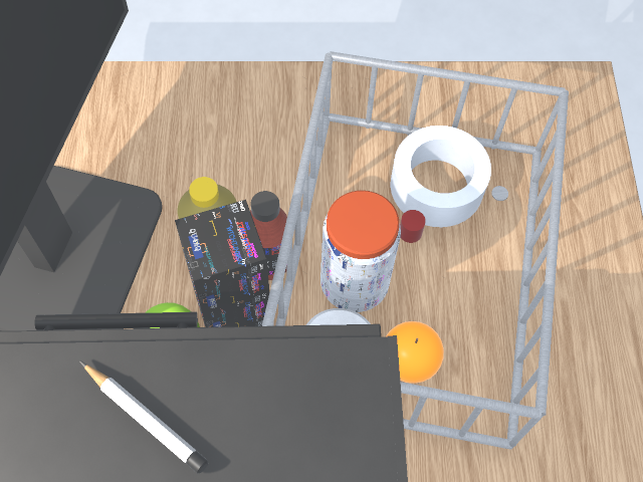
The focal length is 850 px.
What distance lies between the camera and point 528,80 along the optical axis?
44.88 inches

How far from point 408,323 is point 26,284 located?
17.37 inches

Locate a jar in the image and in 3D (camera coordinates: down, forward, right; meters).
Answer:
(359, 250), at (0.010, 0.851, 0.037)

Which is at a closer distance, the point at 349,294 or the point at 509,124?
the point at 349,294

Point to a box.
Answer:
[226,265]

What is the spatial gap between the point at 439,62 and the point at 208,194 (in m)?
0.426

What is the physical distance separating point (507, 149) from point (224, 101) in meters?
0.369

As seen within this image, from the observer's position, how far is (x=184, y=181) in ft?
3.476

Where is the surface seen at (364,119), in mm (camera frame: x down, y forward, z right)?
(-155, 1092, 54)

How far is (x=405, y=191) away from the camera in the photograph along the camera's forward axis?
1006 millimetres

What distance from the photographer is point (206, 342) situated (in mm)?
527

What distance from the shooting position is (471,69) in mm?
1146

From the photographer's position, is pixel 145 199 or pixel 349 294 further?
pixel 145 199

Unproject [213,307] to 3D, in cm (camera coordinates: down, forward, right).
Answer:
(6.7, 85.2, -10.8)

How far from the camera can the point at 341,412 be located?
51.0cm

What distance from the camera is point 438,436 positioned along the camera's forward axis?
0.923m

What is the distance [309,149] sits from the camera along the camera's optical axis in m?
0.927

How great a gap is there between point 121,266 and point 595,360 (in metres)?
0.553

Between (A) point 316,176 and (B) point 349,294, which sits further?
(A) point 316,176
